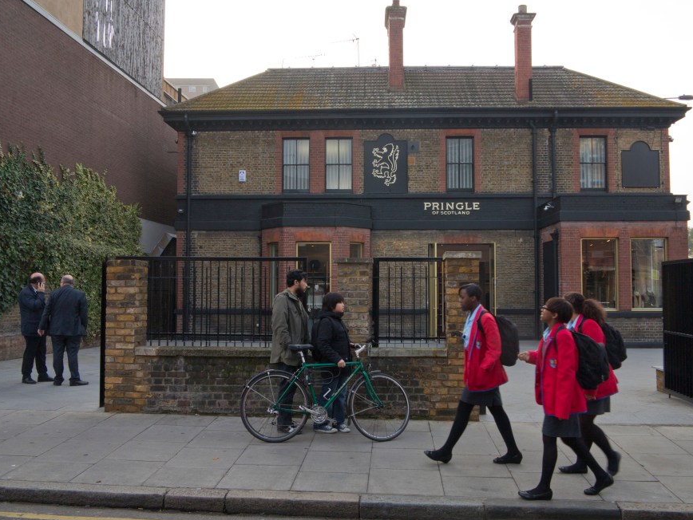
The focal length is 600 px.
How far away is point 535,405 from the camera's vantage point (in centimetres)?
899

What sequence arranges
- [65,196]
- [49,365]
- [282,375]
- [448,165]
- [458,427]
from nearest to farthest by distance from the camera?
[458,427]
[282,375]
[49,365]
[65,196]
[448,165]

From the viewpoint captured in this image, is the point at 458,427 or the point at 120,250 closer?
the point at 458,427

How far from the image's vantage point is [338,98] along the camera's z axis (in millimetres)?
20160

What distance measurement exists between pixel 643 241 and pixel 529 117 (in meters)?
5.14

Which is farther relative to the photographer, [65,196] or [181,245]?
[181,245]

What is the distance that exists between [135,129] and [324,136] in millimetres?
7286

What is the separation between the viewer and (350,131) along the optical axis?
19593mm

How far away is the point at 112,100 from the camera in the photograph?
20152 millimetres

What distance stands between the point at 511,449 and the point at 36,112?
15.0 meters

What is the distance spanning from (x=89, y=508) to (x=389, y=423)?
3571 millimetres

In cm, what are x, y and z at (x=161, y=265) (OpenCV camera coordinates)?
(-260, 8, 848)

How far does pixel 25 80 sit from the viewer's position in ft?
50.2

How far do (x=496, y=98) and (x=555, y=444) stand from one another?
16668 millimetres

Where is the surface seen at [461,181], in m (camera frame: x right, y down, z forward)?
(3.74, -2.55, 19.43)

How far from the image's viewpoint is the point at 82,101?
59.6 feet

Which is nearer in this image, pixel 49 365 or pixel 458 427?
pixel 458 427

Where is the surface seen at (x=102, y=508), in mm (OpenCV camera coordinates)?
(-2073, 2114, 5126)

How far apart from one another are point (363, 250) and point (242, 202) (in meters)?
4.27

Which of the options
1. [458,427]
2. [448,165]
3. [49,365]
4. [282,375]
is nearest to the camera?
[458,427]

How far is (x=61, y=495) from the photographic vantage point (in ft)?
17.0

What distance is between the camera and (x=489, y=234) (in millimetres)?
19074

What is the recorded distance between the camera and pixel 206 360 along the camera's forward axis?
312 inches
